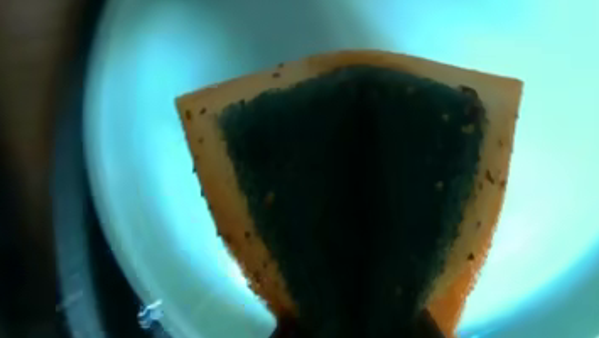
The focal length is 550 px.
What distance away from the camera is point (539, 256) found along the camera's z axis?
0.19 m

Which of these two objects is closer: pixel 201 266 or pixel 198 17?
pixel 198 17

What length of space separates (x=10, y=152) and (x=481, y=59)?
141 millimetres

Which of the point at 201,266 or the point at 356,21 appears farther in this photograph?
the point at 201,266

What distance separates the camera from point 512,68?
0.16 m

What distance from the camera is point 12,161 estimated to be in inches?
6.58

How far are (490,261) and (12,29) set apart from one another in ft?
0.53

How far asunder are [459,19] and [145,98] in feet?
0.31

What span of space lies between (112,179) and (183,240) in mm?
29

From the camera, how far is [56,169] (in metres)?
0.17

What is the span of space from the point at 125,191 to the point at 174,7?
0.181 ft

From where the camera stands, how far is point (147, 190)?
16.9 cm

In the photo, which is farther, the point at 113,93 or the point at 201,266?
the point at 201,266

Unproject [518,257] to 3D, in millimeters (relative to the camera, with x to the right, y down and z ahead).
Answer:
(76, 31, 186)

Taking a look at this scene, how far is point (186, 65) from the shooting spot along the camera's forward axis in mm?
157

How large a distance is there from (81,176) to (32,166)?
0.050ft

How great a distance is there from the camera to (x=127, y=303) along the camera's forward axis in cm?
17.9

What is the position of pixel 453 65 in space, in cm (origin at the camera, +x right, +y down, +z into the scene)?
(4.7, -3.2, 16.2)

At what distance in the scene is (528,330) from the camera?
19.0cm

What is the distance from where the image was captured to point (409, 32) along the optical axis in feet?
0.52

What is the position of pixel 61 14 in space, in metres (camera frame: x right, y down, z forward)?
(-0.065, -0.043, 0.155)
